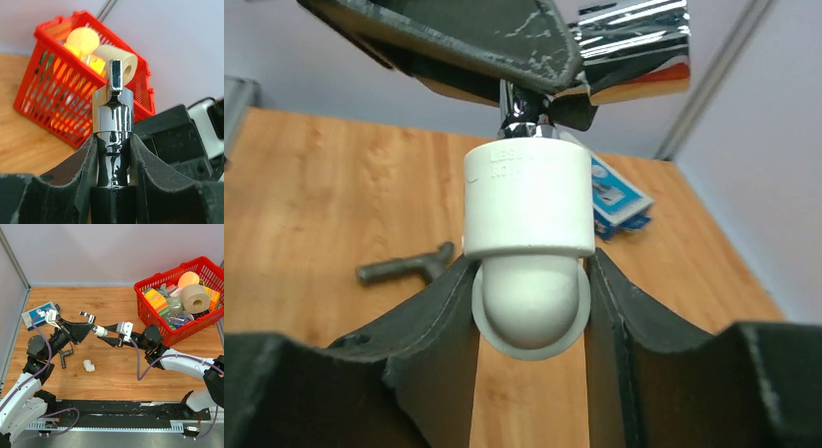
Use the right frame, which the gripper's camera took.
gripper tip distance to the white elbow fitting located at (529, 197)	5 centimeters.
